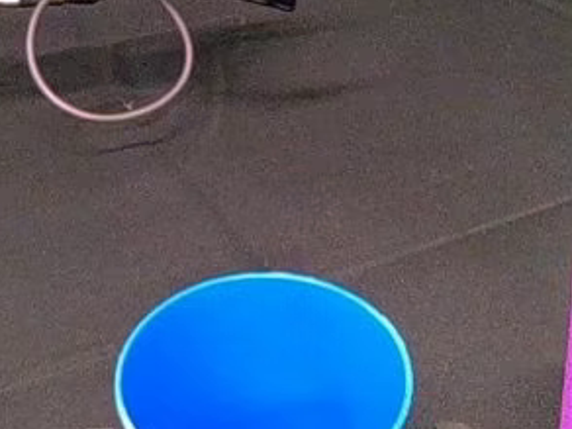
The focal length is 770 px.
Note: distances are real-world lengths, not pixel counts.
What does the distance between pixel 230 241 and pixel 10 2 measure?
19.4 cm

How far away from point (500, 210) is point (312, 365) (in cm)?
18.3

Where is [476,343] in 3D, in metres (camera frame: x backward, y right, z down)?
(-0.288, 0.069, 0.047)

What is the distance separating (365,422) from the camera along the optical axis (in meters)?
0.19

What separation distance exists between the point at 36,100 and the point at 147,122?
77mm

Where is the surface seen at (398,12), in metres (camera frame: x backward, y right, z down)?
(-0.551, 0.078, -0.142)

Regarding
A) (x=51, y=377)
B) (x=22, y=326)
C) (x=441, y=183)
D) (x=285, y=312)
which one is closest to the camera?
(x=285, y=312)

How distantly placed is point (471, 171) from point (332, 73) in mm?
128

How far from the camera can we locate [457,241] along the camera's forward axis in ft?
1.10

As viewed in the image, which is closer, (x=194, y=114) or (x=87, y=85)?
(x=194, y=114)

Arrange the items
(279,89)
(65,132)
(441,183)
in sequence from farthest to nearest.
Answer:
1. (279,89)
2. (65,132)
3. (441,183)

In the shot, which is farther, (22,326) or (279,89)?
(279,89)

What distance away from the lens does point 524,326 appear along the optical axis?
295 millimetres

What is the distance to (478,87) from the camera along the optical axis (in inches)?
17.90

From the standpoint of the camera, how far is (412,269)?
0.32m

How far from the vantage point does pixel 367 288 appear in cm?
31.3

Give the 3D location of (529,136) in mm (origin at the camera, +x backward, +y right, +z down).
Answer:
(-410, 125, -41)

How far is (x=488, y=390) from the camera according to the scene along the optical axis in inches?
10.61

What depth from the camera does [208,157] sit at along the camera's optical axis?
0.40 m

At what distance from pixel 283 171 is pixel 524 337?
145 mm

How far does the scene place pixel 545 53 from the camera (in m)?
0.49

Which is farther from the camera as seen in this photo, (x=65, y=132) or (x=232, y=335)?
(x=65, y=132)

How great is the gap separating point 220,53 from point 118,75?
2.74 inches
